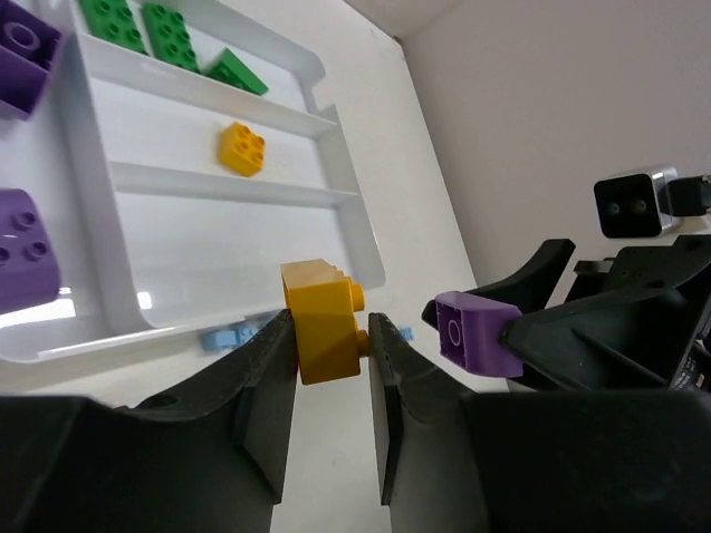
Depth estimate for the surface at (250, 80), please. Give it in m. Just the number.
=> 0.367
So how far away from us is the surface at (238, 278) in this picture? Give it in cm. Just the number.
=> 33.5
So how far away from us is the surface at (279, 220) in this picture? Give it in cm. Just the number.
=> 39.3
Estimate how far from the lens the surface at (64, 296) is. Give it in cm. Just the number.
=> 23.5
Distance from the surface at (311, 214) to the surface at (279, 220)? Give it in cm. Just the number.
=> 4.8
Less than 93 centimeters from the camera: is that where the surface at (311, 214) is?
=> yes
